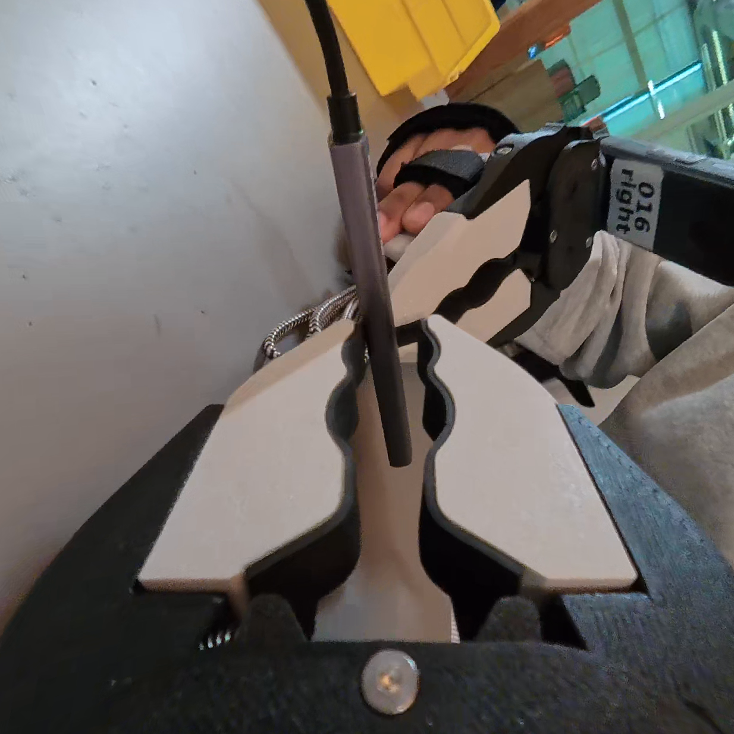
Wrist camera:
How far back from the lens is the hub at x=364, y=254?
The depth is 5 in.
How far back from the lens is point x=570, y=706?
The depth is 2 in.
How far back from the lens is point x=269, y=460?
The depth is 3 in.
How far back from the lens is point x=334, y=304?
The depth is 7 in.
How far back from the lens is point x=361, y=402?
The depth is 8 in.
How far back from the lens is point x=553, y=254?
The depth is 9 in.
